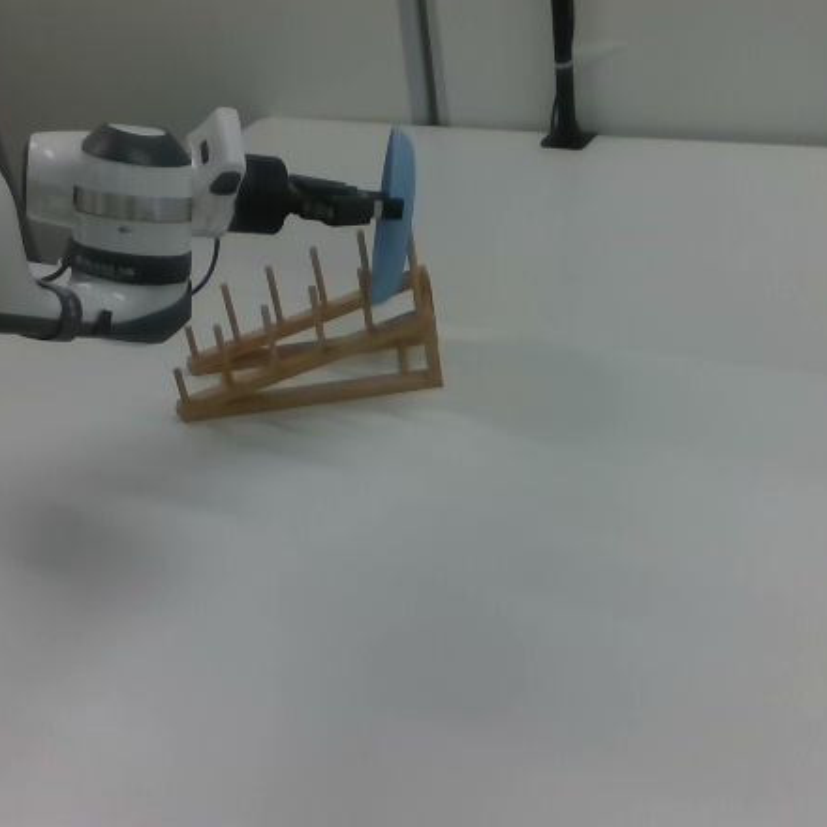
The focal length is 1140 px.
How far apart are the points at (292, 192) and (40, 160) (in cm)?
23.1
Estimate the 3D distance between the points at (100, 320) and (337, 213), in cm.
26.6
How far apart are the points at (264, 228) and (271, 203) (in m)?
0.03
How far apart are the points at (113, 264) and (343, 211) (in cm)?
24.1
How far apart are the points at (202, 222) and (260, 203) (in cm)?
5.8
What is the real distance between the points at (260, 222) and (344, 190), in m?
0.09
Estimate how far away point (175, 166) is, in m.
0.93
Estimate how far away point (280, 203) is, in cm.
107.0
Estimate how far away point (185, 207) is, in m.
0.95
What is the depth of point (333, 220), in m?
1.07
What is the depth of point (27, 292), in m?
0.81
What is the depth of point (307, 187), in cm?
109.6
